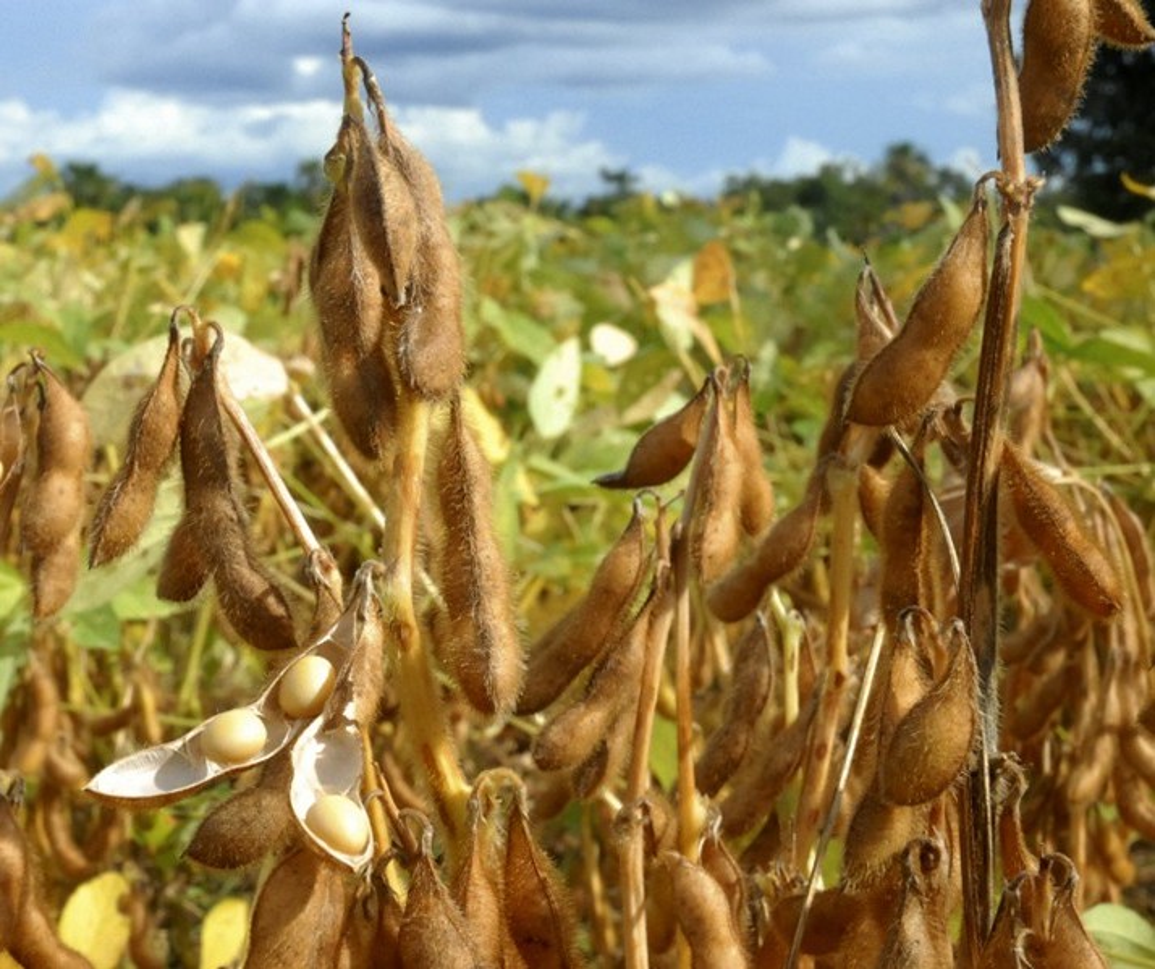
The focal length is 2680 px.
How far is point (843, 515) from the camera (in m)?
0.416
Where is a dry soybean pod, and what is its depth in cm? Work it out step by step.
Pixel: (351, 313)
Edges: (345, 118), (368, 455)
Span in pixels = sqrt((368 - 345)**2 + (455 - 118)**2) = 338 px
True span ~ 4.7 cm
Depth = focal length * true span / span in pixels = 2680 * 4.7 / 338 = 37.3 cm
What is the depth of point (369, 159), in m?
0.378
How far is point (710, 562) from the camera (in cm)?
40.2
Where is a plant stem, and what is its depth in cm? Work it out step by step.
Pixel: (408, 630)
Edges: (405, 400), (450, 853)
Span in pixels = sqrt((450 - 405)**2 + (853 - 400)**2) = 455 px
True span ~ 6.4 cm
Depth = focal length * true span / span in pixels = 2680 * 6.4 / 455 = 37.7 cm
